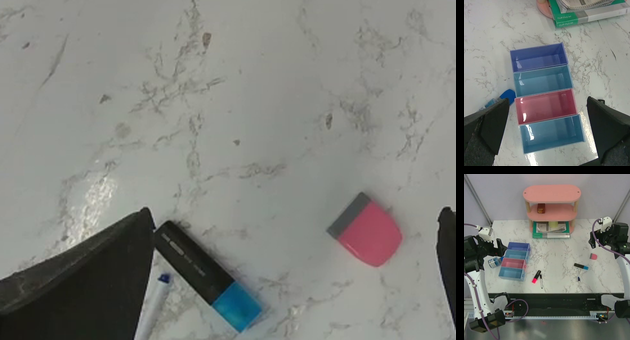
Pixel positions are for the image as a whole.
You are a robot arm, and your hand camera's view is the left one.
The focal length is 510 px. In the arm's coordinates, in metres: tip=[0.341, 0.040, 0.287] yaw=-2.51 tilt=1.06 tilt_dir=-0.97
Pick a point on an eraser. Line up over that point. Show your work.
Eraser: pixel (366, 229)
Going straight down, the gripper lands at: (279, 246)
Offset right in the image ≈ 0.069 m
Offset up in the image ≈ 0.014 m
Image right, in the arm's axes = (cos(yaw), sin(yaw)) = (cos(-2.51), sin(-2.51)) = (-0.807, -0.590)
Image up, in the arm's axes = (-sin(yaw), cos(yaw)) = (0.590, -0.807)
Move = offset right × image right + offset up × image up = 0.069 × (-0.807, -0.590) + 0.014 × (0.590, -0.807) = (-0.047, -0.052) m
Goal = tip + move = (0.341, 0.040) + (-0.047, -0.052) = (0.294, -0.012) m
Length of the move = √((-0.047)² + (-0.052)²) = 0.070 m
Lined up to begin with (within 0.02 m)? 0.070 ≥ 0.02, so no
